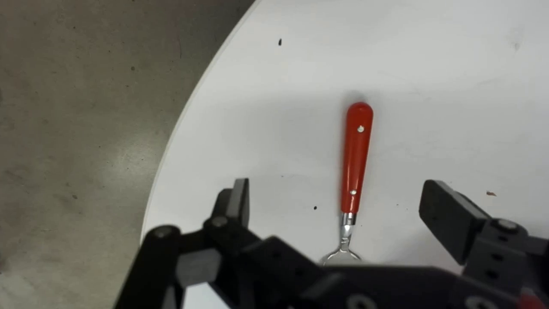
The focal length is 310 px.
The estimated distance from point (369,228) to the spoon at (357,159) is 0.071 m.
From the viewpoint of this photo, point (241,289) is 0.100 m away.
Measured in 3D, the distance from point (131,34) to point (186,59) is 0.163 m.
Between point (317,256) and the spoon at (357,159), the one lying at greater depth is point (317,256).
